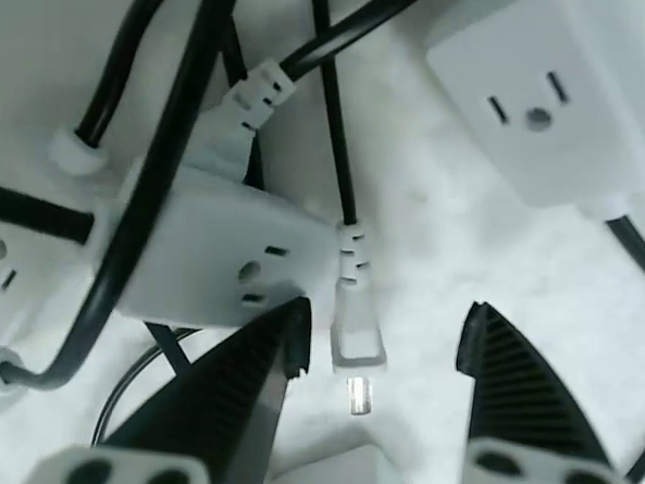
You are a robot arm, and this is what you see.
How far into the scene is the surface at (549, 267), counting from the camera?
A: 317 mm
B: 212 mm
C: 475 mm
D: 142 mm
D

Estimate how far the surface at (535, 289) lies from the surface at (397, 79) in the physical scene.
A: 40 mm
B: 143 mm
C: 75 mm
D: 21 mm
C

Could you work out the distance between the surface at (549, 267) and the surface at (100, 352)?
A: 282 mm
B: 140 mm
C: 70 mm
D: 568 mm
B

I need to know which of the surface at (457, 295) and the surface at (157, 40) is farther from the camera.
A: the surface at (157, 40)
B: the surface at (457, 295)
B

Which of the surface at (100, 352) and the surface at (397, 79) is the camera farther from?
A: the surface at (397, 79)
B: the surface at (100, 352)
B

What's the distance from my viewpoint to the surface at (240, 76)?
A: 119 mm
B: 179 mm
A

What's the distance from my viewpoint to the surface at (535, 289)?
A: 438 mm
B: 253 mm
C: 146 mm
C

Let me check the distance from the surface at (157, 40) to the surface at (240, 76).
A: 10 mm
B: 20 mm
B

